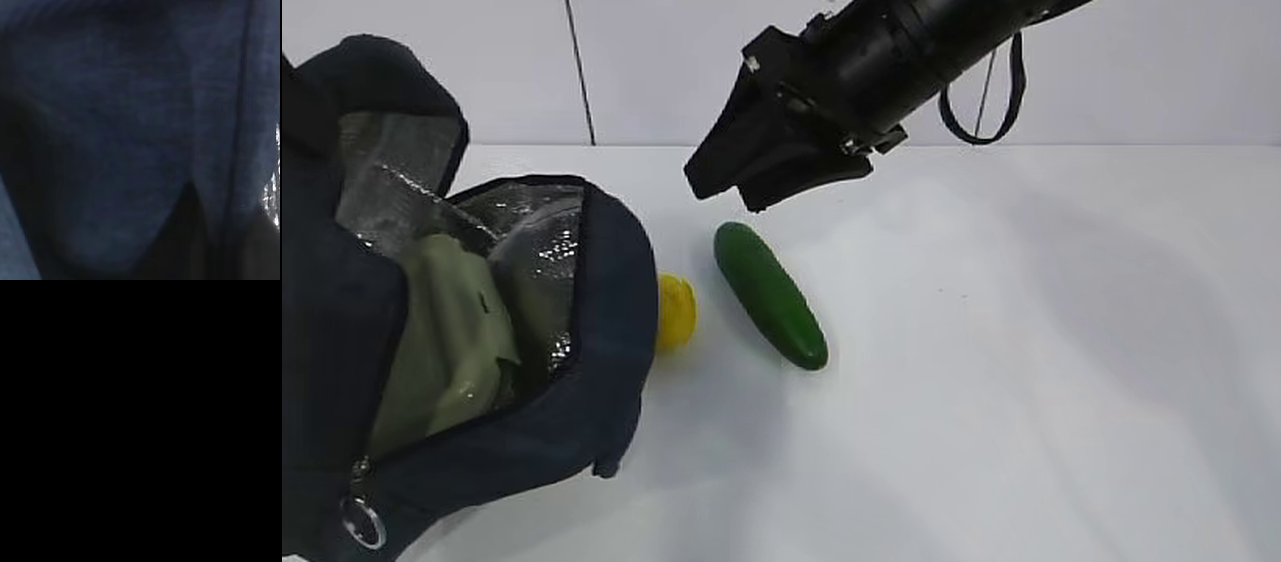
The z-distance from the camera to the surface at <211, 223> is 3.8 inches.
In camera coordinates, the surface at <258, 243> has a depth of 3.5 inches.
The surface at <209, 214> lies at roughly 3.9 inches from the camera.
The z-distance from the camera to the surface at <246, 274> is 3.2 inches.
